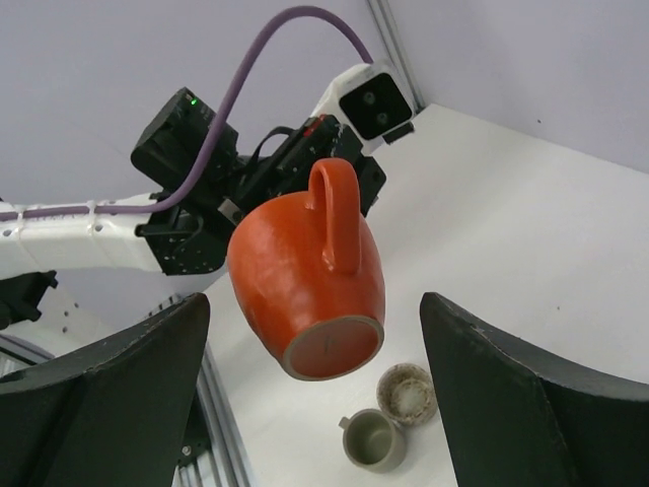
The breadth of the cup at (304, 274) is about 57 mm.
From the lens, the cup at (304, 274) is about 134 mm away.
